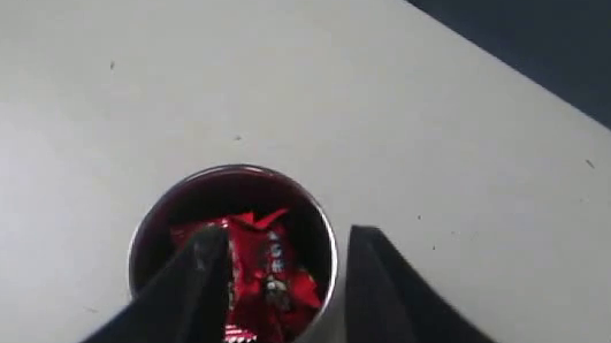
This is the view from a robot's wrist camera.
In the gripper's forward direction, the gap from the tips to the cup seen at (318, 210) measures 0.06 metres.
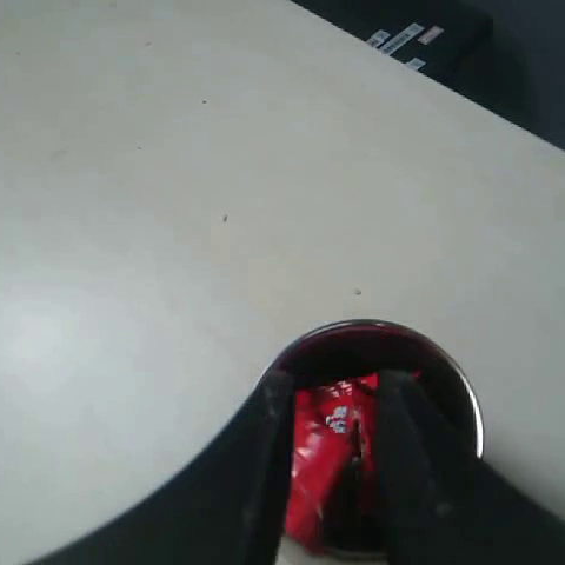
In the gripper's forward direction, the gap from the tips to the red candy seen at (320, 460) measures 0.02 metres.
